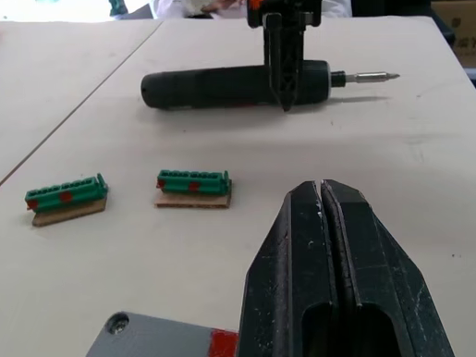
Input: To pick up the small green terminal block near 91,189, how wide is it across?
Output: about 1.5 cm
